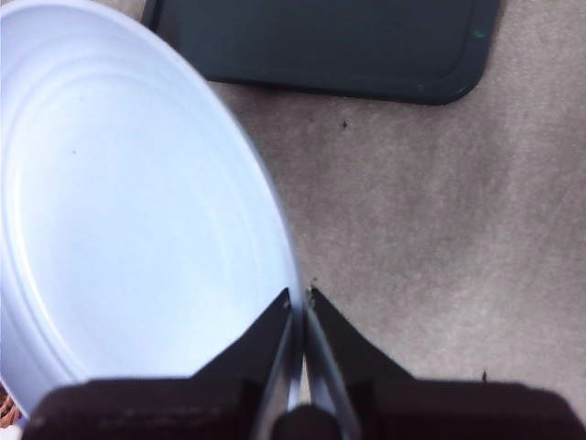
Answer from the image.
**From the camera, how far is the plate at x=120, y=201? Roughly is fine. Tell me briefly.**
Measured from the camera, the plate at x=120, y=201 is 0.18 meters away.

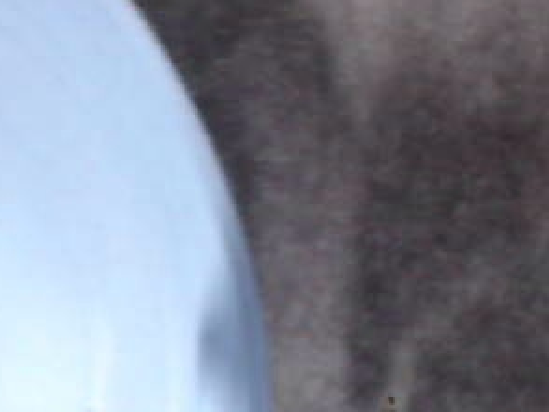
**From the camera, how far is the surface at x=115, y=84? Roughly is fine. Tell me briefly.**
Measured from the camera, the surface at x=115, y=84 is 0.15 meters away.

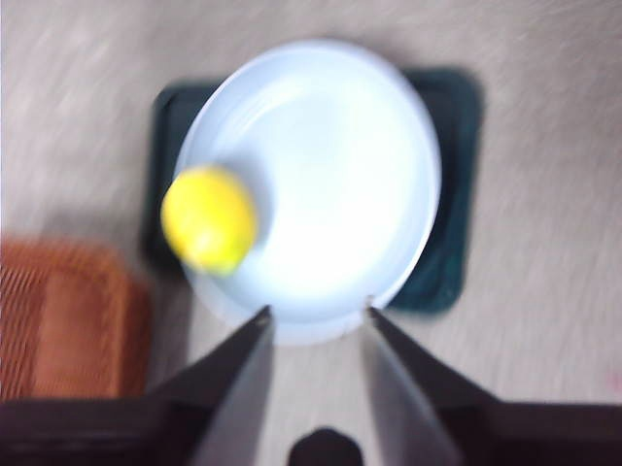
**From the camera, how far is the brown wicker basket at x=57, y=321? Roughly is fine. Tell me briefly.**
Measured from the camera, the brown wicker basket at x=57, y=321 is 0.41 meters away.

